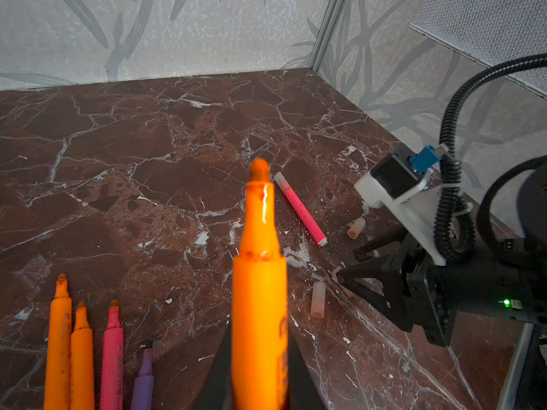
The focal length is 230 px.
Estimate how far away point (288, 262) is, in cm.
30.6
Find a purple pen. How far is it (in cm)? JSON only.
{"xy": [144, 380], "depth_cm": 19.2}
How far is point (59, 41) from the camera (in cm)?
39.4
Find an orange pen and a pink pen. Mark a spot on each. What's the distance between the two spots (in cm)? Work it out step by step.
Orange pen: at (259, 284), depth: about 6.1 cm
Pink pen: at (112, 354), depth: about 19.7 cm
Gap in the image plane: about 16.2 cm
Depth gap = 19.7 - 6.1 = 13.6 cm
Distance = sqrt(gap in the image plane^2 + depth gap^2) = sqrt(16.2^2 + 13.6^2) = 21.2 cm
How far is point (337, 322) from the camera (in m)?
0.274
